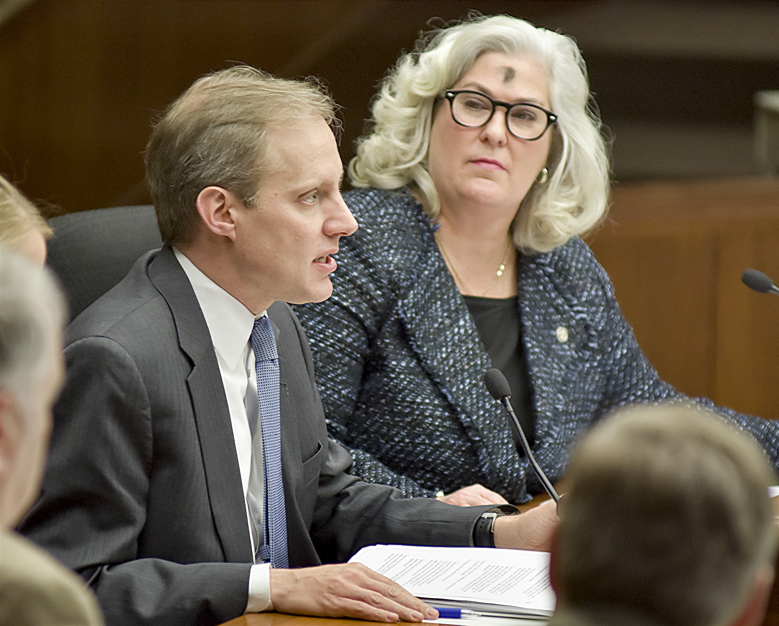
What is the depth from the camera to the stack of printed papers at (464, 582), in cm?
522.0
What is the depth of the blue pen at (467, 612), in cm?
515.3
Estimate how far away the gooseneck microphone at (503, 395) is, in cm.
540.4
